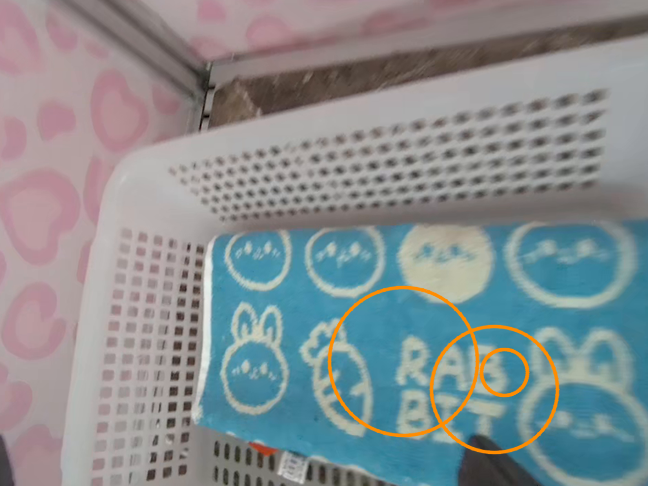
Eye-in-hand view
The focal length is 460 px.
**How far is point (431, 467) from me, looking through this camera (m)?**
From the lens, point (431, 467) is about 0.274 metres away.

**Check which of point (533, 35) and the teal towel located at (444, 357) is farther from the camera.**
Of point (533, 35) and the teal towel located at (444, 357), the one farther from the camera is point (533, 35).

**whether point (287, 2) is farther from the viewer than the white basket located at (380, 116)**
yes

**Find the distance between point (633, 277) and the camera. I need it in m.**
Point (633, 277) is at a depth of 0.243 metres.

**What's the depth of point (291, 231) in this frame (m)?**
From the look of it, point (291, 231) is 0.322 metres from the camera.

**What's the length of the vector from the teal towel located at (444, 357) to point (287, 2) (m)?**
Between the teal towel located at (444, 357) and point (287, 2), the distance is 0.272 metres.

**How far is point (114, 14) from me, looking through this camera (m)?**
The camera sees point (114, 14) at a depth of 0.357 metres.

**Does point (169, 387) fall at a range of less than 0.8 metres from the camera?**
yes

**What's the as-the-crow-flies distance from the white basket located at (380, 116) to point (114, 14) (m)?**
The actual distance between the white basket located at (380, 116) and point (114, 14) is close to 0.262 metres.

